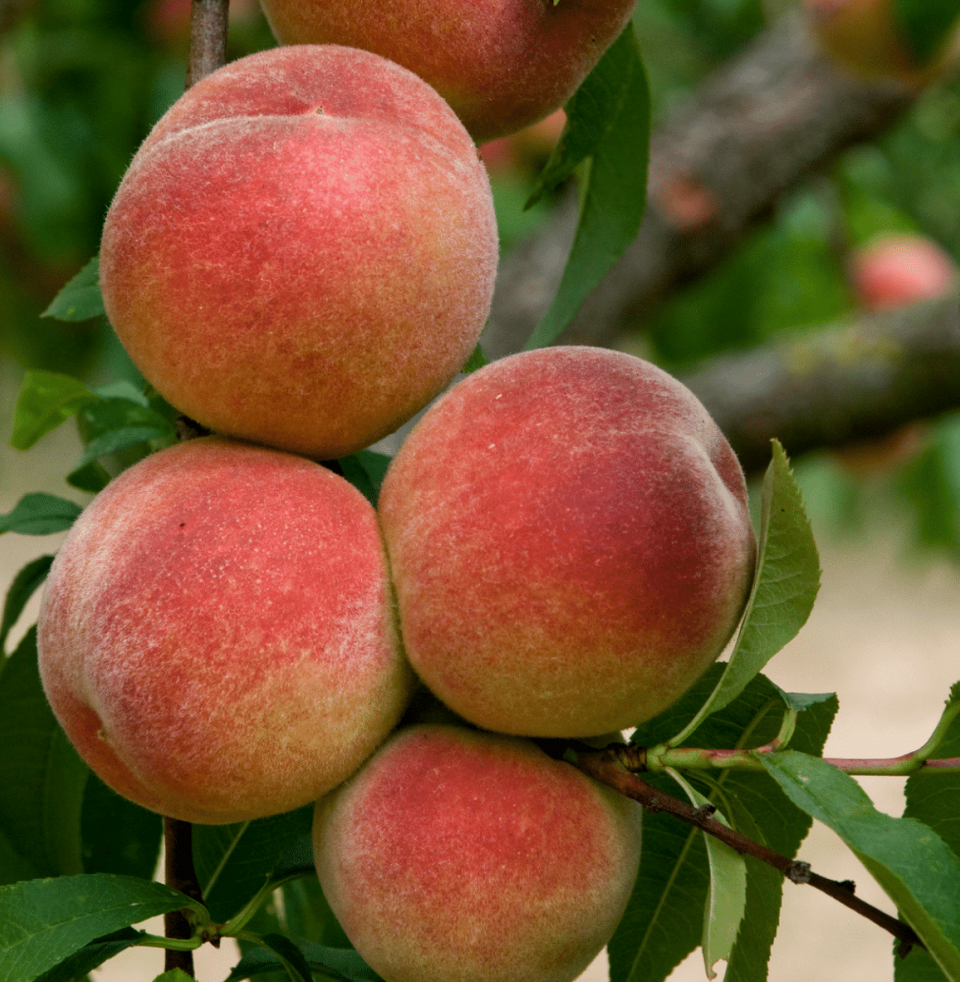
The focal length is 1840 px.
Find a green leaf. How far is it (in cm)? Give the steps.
Location: (604, 178)
Edge pixels: (551, 343), (630, 25)
Apparent size = √((630 − 551)² + (343 − 25)²) = 328 px
Real size ≈ 7.5 cm
Distance = focal length × real size ÷ apparent size = 1840 × 7.5 ÷ 328 = 42.1 cm
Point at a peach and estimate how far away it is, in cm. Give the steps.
Location: (303, 249)
Edge pixels: (224, 432), (383, 61)
Apparent size = √((383 − 224)² + (432 − 61)²) = 404 px
Real size ≈ 7.3 cm
Distance = focal length × real size ÷ apparent size = 1840 × 7.3 ÷ 404 = 33.2 cm
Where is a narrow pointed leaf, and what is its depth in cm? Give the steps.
Location: (770, 587)
Edge pixels: (678, 743), (778, 443)
Apparent size = √((778 − 678)² + (743 − 443)²) = 316 px
Real size ≈ 5.6 cm
Distance = focal length × real size ÷ apparent size = 1840 × 5.6 ÷ 316 = 32.6 cm
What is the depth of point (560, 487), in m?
0.323
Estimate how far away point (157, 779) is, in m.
0.326
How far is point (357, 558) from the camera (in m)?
0.335
